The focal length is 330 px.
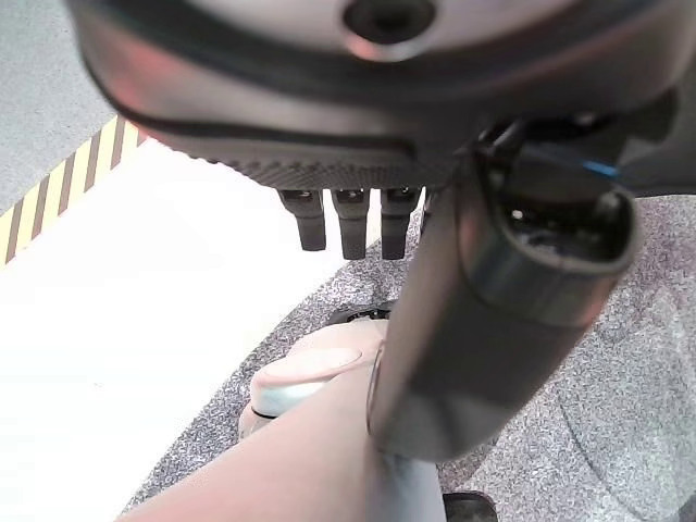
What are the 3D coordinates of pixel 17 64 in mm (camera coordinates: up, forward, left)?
(406, 607, 671)

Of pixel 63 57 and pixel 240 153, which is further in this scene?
pixel 63 57

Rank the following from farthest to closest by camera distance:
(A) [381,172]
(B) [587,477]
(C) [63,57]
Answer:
(C) [63,57], (B) [587,477], (A) [381,172]

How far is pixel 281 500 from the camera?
77 millimetres

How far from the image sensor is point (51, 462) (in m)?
0.51

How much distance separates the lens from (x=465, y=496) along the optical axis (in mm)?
475

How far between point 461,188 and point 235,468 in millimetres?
73

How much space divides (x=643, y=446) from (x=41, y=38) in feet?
4.20

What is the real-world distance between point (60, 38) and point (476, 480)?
1085 mm

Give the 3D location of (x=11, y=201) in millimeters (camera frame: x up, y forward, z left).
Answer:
(131, 575, 634)

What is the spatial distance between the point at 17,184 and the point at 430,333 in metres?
0.83

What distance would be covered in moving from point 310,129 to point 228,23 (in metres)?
0.02

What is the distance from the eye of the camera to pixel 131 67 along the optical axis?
49mm

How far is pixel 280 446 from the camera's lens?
0.328ft

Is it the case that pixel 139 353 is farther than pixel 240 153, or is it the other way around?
pixel 139 353

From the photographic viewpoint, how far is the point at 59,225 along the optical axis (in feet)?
1.87

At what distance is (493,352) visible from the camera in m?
0.07

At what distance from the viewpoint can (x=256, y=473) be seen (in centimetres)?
7.0

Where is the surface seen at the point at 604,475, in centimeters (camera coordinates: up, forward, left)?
(-30.0, 48.7, -35.7)

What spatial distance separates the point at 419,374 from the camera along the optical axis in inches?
3.12

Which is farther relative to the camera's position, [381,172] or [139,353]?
[139,353]

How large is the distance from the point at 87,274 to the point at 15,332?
0.15 metres

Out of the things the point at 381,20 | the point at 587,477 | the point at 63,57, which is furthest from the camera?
the point at 63,57
